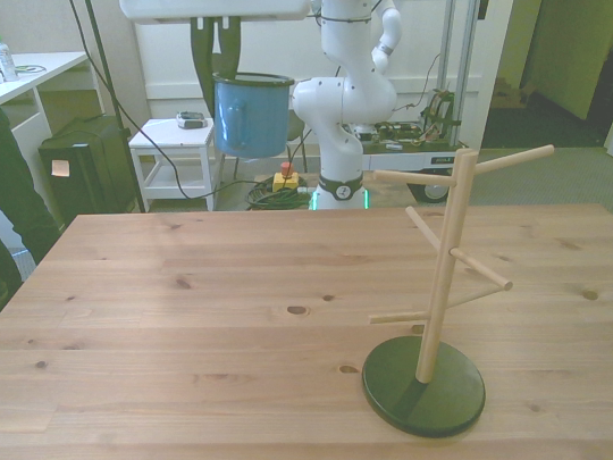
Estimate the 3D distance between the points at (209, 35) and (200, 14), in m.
0.022
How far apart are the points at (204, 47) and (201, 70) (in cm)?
2.4
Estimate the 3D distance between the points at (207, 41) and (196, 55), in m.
0.018
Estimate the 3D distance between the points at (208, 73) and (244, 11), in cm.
7.1
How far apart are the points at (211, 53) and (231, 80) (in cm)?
3.3
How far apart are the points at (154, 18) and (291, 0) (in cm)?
15.1
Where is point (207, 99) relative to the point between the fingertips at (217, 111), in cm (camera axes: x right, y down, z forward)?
-0.9, -1.0, -1.2
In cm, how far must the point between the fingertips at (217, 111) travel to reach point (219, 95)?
2.1
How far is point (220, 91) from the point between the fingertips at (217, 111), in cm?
2.5
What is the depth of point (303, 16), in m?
0.458
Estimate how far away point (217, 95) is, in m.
0.481
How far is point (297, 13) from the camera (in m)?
0.444
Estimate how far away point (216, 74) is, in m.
0.475
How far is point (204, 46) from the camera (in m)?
0.470
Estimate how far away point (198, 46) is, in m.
0.472
